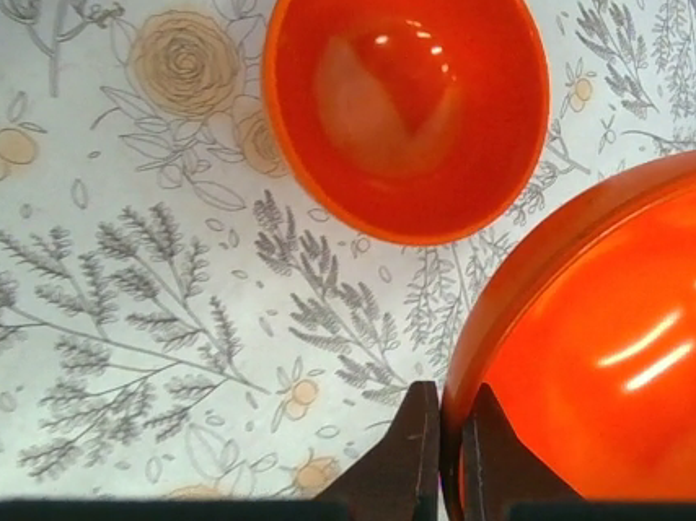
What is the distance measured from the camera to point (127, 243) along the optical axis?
274 mm

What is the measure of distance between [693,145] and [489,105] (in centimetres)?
17.2

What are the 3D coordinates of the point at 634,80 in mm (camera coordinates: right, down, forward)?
(152, -96, 357)

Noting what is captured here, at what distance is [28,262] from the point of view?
0.263 meters

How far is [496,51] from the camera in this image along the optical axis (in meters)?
0.270

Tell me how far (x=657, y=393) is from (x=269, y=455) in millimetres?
182

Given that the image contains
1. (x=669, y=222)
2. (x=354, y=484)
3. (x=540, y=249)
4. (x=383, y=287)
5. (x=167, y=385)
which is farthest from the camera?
(x=383, y=287)

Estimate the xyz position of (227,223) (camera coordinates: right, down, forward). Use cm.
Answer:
(-4.5, -1.4, 28.6)

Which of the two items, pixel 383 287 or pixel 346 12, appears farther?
pixel 383 287

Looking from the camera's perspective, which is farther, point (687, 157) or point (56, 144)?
point (56, 144)

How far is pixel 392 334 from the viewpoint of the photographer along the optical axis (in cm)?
31.5

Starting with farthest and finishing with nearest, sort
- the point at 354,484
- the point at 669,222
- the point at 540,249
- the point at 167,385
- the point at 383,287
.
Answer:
the point at 383,287 → the point at 167,385 → the point at 669,222 → the point at 540,249 → the point at 354,484

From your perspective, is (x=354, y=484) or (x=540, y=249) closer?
(x=354, y=484)

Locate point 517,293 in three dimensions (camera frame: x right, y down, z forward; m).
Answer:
(0.027, 0.005, 0.110)

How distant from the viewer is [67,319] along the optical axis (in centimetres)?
26.8

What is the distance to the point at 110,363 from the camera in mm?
274

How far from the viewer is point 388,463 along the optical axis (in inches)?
3.76

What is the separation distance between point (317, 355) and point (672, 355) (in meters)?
0.172

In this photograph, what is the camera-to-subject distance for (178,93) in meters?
0.277

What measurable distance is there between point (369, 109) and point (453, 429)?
0.611 ft

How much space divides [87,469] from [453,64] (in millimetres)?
208

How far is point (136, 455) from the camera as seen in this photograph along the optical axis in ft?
0.915

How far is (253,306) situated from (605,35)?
0.224 meters
